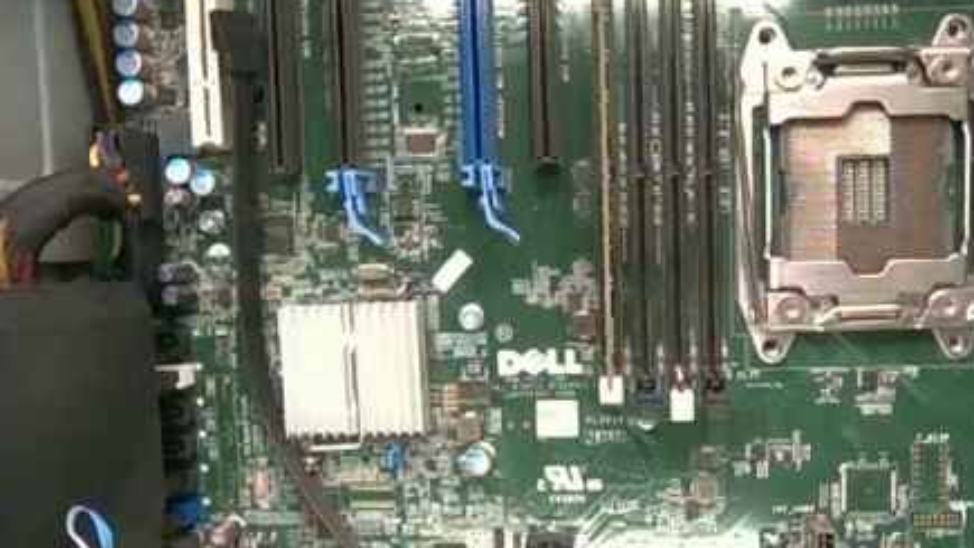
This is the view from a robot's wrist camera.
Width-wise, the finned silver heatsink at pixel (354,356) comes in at 45 millimeters.
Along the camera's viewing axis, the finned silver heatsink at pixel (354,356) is 275 millimeters out.
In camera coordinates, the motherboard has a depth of 272 millimeters.
